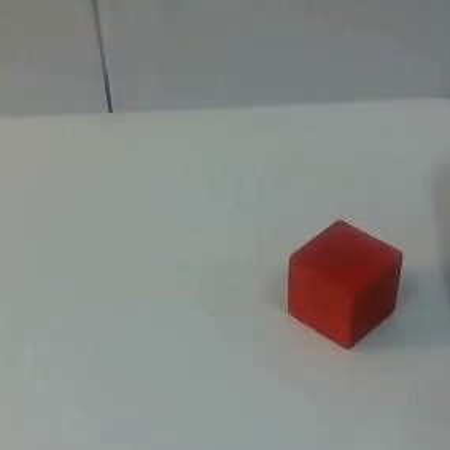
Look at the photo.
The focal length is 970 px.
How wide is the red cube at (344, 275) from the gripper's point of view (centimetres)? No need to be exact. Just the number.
7

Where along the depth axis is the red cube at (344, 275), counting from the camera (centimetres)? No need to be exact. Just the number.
57

